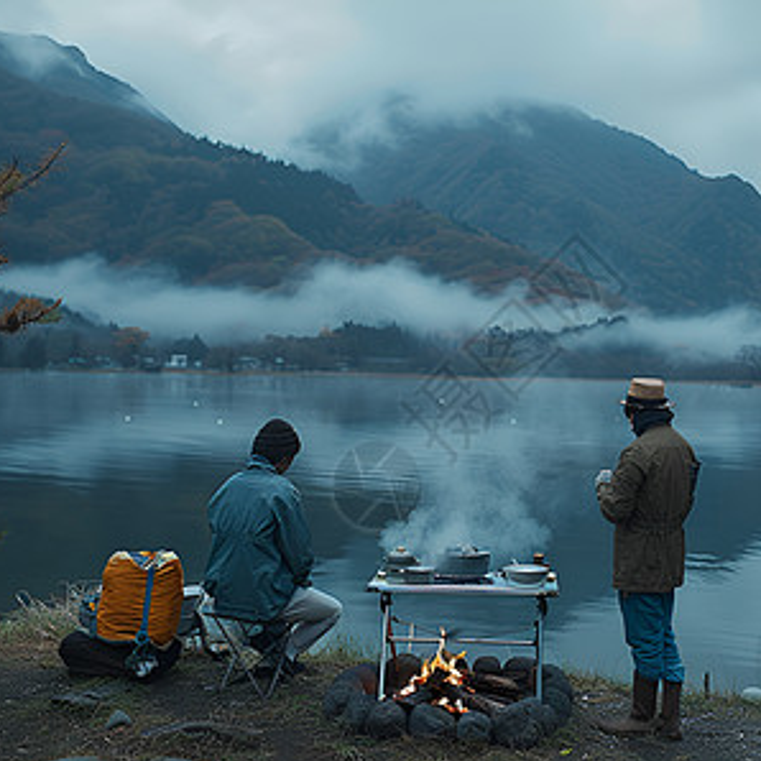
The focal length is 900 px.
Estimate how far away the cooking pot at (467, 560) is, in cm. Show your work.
Endpoints: (441, 560), (490, 564)
Actual size ~ 28.8 cm
Apparent size = sqrt((490 - 441)**2 + (564 - 560)**2) = 49 px
Depth = focal length * actual size / apparent size = 900 * 28.8 / 49 = 529.0 cm
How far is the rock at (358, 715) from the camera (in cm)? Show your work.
Endpoints: (364, 693), (349, 730)
Actual size ~ 20.9 cm
Apparent size = sqrt((364 - 349)**2 + (730 - 693)**2) = 40 px
Depth = focal length * actual size / apparent size = 900 * 20.9 / 40 = 470.2 cm
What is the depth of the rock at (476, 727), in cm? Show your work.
Endpoints: (455, 727), (492, 727)
Actual size ~ 18.9 cm
Apparent size = 492 - 455 = 37 px
Depth = focal length * actual size / apparent size = 900 * 18.9 / 37 = 459.7 cm
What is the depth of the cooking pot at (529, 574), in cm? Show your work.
Endpoints: (501, 570), (550, 570)
Actual size ~ 27.8 cm
Apparent size = 550 - 501 = 49 px
Depth = focal length * actual size / apparent size = 900 * 27.8 / 49 = 510.6 cm
